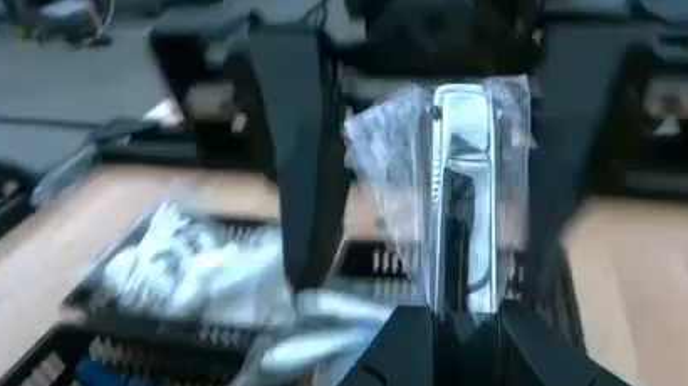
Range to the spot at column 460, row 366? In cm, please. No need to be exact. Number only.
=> 9
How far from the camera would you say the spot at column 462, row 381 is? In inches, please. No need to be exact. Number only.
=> 4
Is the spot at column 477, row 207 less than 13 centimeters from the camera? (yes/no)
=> Yes
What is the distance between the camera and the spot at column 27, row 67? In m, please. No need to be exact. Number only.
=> 3.74
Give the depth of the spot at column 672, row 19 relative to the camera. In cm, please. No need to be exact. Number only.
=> 14
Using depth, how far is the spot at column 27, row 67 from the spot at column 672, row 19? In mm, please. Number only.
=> 4208
